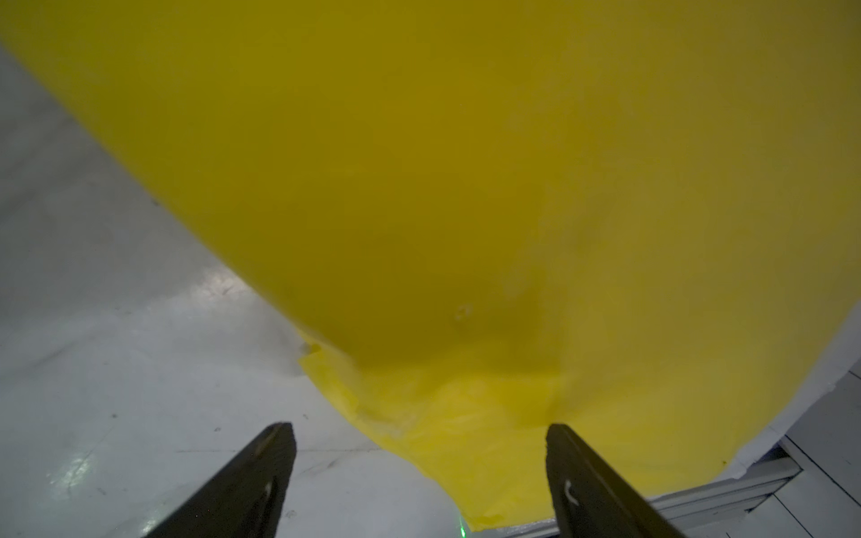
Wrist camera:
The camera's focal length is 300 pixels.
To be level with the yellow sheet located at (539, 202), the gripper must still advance 0.9 inches.
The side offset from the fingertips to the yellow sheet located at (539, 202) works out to 1.3 inches right.
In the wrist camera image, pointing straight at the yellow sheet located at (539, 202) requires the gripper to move up.
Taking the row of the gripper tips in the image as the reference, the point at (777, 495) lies below it.
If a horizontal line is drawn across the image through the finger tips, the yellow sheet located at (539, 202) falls above it.
